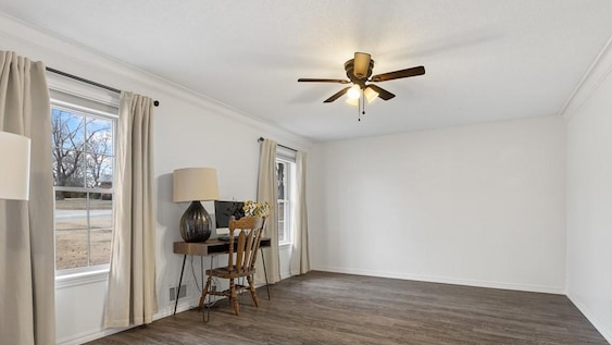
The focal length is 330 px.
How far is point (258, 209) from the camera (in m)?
4.27
